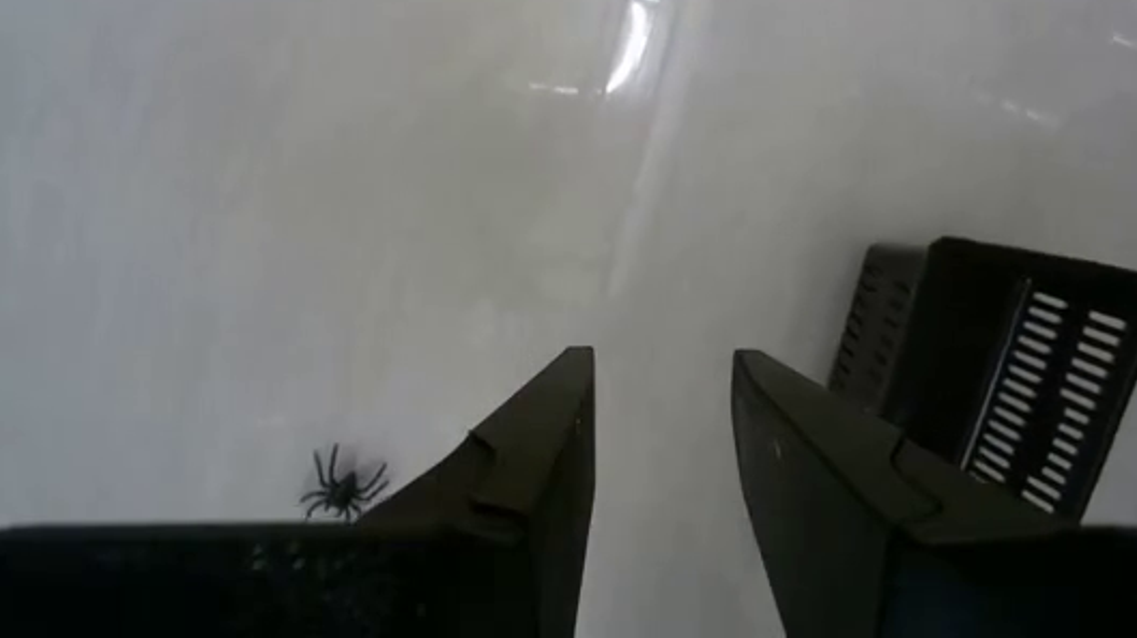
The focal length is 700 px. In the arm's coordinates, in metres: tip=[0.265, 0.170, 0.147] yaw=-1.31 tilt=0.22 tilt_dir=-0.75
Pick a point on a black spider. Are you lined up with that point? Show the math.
Black spider: at (342, 497)
Where the gripper would land: (556, 217)
Gap right in the picture ≈ -0.085 m
Gap up in the picture ≈ -0.104 m
Picture right, in the arm's axes = (cos(yaw), sin(yaw)) = (cos(-1.31), sin(-1.31)) = (0.258, -0.966)
Picture up, in the arm's axes = (-sin(yaw), cos(yaw)) = (0.966, 0.258)
Move = gap right × picture right + gap up × picture up = -0.085 × (0.258, -0.966) + (-0.104) × (0.966, 0.258) = (-0.122, 0.055) m
Goal = tip + move = (0.265, 0.170) + (-0.122, 0.055) = (0.143, 0.225) m
Distance to move = √((-0.122)² + 0.055²) = 0.134 m
Lined up (within 0.02 m)? 0.134 ≥ 0.02, so no
